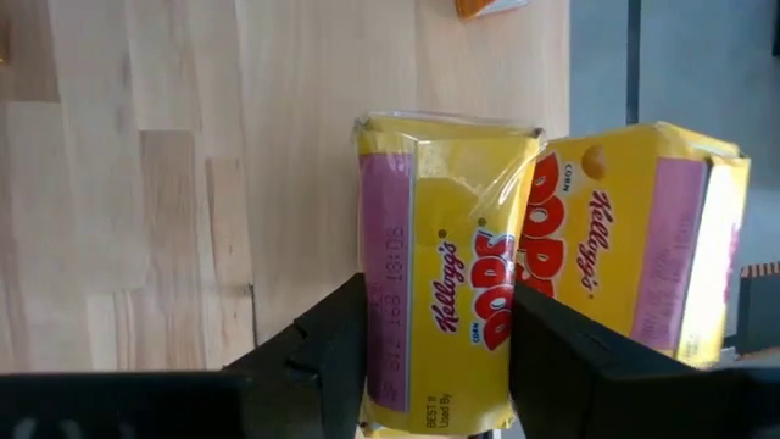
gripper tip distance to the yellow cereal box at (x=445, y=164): 42 mm
